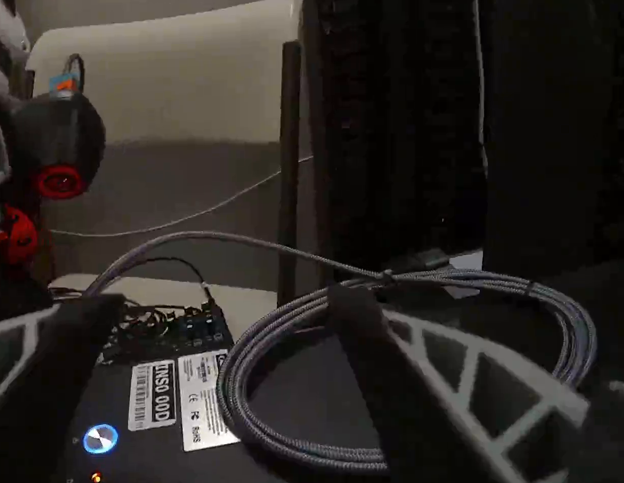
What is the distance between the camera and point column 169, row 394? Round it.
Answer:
About 27cm.
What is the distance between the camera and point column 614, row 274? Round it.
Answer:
About 35cm.
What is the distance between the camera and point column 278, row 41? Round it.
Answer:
About 65cm.
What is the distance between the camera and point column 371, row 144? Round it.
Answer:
About 104cm.
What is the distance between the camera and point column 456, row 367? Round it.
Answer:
About 9cm.
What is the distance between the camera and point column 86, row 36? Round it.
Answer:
About 75cm.
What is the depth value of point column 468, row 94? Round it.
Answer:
About 105cm.
